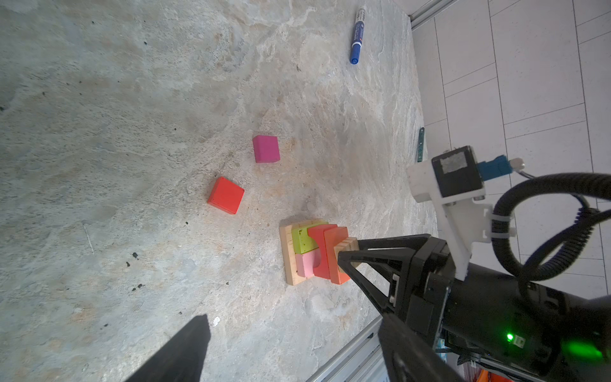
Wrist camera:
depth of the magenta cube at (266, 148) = 11in
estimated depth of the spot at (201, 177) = 9in
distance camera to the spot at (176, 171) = 9in
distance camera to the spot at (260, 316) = 10in
